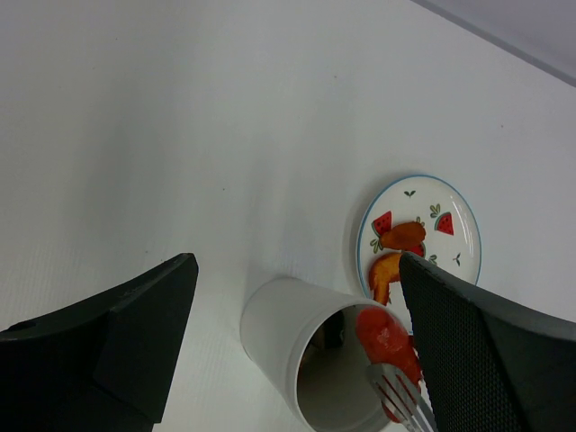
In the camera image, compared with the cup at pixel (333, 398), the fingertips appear higher.
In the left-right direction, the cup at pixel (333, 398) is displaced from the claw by 3.6 cm right.
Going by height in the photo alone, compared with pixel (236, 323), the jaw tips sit higher.
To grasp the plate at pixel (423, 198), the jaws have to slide right.
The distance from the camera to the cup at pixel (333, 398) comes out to 31.3 cm.
